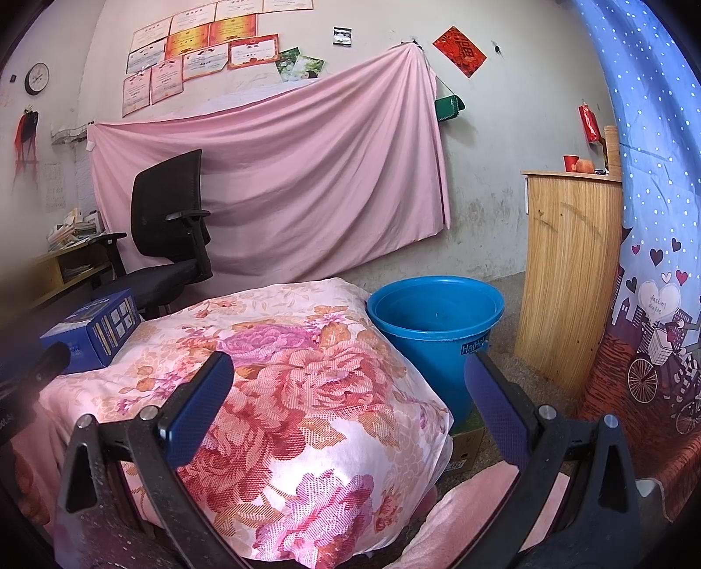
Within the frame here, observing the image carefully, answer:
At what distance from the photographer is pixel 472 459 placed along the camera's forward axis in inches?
19.82

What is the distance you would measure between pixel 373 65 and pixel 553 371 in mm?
1613

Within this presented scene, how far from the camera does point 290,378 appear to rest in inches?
9.33

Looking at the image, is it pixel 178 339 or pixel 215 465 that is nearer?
pixel 215 465

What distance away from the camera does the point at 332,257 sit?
131.0 centimetres

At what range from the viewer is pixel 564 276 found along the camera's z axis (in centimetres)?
63.6

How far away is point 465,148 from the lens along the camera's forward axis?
4.422 feet

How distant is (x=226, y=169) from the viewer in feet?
3.629

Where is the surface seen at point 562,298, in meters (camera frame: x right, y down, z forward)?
(0.691, 0.066, 0.653)

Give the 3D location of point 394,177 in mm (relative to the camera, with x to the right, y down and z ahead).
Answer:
(239, -496, 1248)

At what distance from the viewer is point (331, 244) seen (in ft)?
4.161

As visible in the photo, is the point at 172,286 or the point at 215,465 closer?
the point at 215,465

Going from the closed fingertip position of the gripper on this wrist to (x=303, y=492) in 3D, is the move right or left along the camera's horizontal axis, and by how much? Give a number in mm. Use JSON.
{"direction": "left", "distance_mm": 28}

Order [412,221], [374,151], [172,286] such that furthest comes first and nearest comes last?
1. [412,221]
2. [374,151]
3. [172,286]

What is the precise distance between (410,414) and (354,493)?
0.100 m

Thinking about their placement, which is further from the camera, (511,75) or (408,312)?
(511,75)

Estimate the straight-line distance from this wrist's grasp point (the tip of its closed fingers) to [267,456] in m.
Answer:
0.101

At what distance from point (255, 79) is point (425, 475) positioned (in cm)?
154.6

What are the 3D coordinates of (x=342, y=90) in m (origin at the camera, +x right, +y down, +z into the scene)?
(-0.017, -0.924, 1.095)

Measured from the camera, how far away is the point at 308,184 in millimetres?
1203

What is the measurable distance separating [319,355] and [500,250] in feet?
5.603

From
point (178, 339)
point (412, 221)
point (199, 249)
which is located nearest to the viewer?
point (178, 339)

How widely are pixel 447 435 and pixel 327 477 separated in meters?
0.167

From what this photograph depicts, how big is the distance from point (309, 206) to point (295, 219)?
9.0 centimetres

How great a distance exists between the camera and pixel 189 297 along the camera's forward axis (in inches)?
46.63

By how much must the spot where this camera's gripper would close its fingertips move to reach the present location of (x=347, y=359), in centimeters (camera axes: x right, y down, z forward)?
(0.1, 4.8, 14.5)

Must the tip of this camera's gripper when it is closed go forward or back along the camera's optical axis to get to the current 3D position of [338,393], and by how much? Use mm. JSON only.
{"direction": "forward", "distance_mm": 86}
